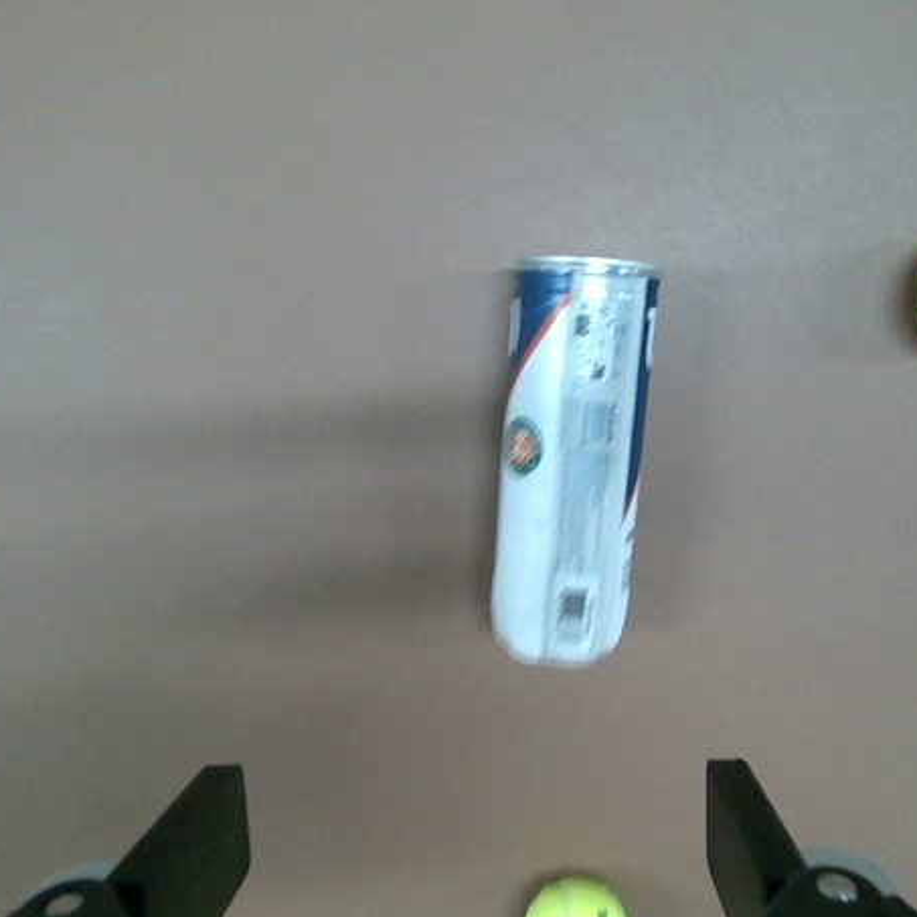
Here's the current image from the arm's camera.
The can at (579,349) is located 9.9 inches from the end effector's fingertips.
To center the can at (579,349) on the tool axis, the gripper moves 1.5 inches right and 4.0 inches up.
